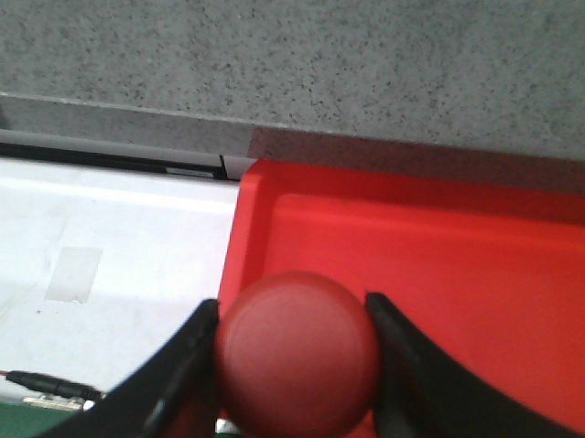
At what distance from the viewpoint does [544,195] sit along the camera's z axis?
31.9cm

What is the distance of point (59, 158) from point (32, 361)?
6.52 inches

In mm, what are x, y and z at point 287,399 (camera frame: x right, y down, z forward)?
(-1, 35, 90)

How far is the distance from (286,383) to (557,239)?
0.32 m

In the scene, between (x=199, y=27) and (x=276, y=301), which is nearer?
(x=276, y=301)

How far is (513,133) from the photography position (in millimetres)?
276

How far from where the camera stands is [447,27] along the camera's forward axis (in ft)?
1.04

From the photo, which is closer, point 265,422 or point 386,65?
point 265,422

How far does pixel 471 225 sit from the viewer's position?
34.9cm

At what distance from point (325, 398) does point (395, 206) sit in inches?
10.78

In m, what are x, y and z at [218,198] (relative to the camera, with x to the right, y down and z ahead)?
(-0.059, -0.016, 0.358)

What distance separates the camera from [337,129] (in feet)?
0.90

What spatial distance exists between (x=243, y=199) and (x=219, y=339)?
229mm

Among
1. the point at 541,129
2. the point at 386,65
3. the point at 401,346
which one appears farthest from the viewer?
the point at 386,65

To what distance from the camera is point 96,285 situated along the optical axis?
12.80 inches

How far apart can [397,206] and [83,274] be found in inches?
9.42

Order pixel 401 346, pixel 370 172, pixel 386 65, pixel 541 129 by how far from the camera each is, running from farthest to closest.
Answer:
pixel 370 172 → pixel 386 65 → pixel 541 129 → pixel 401 346

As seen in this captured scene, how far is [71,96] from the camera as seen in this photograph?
284 millimetres

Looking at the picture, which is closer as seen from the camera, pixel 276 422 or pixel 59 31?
pixel 276 422

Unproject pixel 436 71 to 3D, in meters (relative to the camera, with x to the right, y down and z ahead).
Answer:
(0.095, -0.097, 0.298)

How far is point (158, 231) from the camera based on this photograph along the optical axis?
345 millimetres

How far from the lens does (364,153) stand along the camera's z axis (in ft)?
0.94

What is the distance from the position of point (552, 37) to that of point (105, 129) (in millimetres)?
313
